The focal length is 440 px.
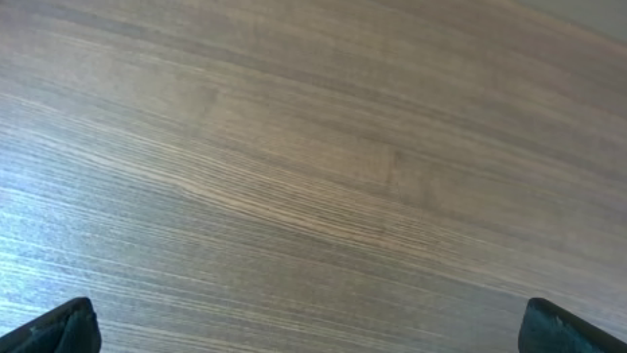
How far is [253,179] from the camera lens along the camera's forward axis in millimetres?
337

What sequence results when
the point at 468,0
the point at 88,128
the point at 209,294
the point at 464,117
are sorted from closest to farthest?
the point at 209,294
the point at 88,128
the point at 464,117
the point at 468,0

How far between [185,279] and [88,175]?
0.331ft

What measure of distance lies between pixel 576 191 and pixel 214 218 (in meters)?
0.343

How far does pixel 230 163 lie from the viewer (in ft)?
1.111

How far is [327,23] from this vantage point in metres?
0.433

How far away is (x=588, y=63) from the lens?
51.7cm

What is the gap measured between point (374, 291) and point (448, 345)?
0.066 meters

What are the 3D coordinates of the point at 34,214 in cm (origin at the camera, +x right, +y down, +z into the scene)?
(-18.3, 2.5, 28.5)

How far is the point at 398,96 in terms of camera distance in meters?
0.415

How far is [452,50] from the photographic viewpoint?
1.519 feet

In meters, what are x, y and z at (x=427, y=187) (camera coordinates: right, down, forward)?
(0.098, 0.010, 0.377)

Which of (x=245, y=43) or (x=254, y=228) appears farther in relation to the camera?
(x=245, y=43)

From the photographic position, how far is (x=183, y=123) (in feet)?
1.125

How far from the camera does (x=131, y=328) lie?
272 mm

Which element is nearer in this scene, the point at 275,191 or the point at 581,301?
the point at 275,191

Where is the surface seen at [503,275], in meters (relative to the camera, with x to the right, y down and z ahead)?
(0.156, 0.081, 0.359)

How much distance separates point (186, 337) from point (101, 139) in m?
0.155

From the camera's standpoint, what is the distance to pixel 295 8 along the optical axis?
0.430 metres

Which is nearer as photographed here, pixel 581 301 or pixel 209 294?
pixel 209 294

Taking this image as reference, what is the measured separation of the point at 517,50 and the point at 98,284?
477mm

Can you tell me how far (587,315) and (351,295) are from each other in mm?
207

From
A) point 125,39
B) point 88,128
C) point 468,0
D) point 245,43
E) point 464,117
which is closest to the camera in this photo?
point 88,128
